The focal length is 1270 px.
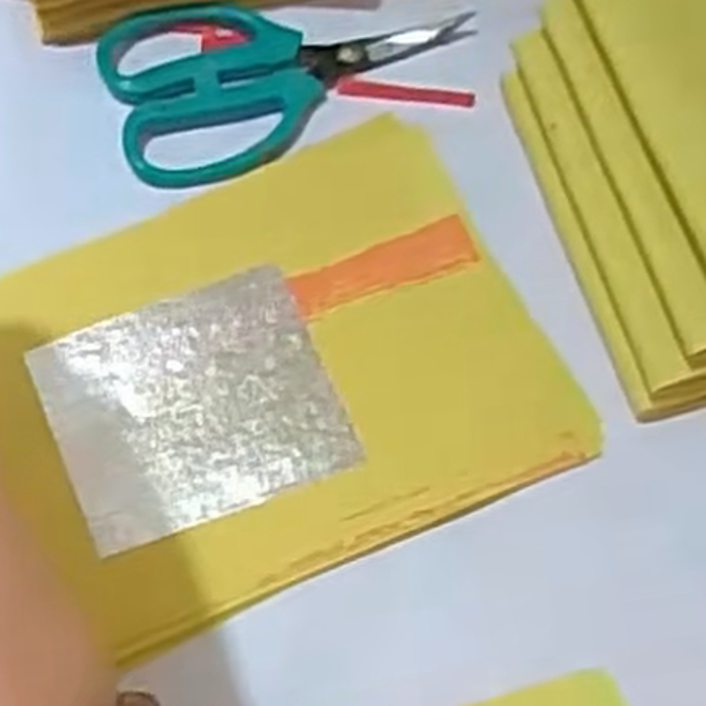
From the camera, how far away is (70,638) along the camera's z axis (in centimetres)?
23.5

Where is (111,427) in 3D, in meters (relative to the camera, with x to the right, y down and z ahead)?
(-0.090, 0.028, 0.465)

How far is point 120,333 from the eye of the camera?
1.577 feet

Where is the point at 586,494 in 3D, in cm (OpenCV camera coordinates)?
(8.6, 5.2, 46.9)

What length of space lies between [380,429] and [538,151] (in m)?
0.135

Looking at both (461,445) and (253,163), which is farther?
(253,163)

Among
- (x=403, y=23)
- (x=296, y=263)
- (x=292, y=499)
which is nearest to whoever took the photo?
(x=292, y=499)

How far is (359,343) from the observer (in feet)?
1.600

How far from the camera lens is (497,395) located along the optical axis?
18.80 inches

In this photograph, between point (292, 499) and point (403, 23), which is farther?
point (403, 23)

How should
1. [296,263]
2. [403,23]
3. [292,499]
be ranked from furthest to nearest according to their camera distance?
[403,23] → [296,263] → [292,499]

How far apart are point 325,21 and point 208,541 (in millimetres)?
244

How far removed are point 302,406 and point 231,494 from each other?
0.044 m

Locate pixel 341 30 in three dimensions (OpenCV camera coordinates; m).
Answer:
(-0.006, -0.137, 0.564)

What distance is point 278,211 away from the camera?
0.509 m

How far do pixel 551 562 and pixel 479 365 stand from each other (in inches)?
3.09

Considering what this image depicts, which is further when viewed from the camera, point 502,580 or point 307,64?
point 307,64

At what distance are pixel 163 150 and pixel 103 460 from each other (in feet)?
0.466

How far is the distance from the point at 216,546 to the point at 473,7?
0.884 feet

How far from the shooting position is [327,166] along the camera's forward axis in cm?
52.2

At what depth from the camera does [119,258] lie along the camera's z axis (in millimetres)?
493

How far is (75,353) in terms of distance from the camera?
477mm

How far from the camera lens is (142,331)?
0.483 m
